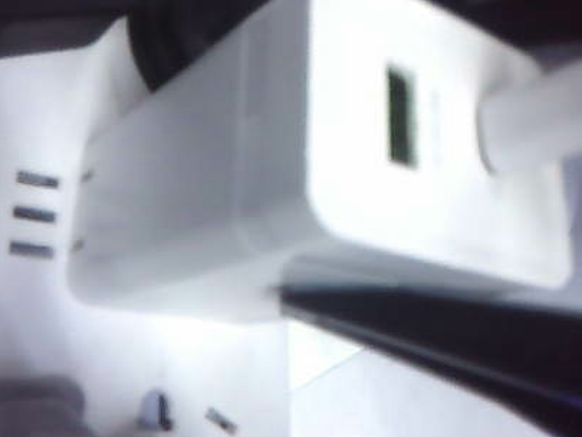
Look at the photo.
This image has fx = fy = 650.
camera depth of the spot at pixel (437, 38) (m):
0.073
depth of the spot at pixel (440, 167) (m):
0.068
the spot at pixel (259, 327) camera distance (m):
0.132
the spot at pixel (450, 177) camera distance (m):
0.069
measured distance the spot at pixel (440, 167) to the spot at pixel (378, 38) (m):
0.015
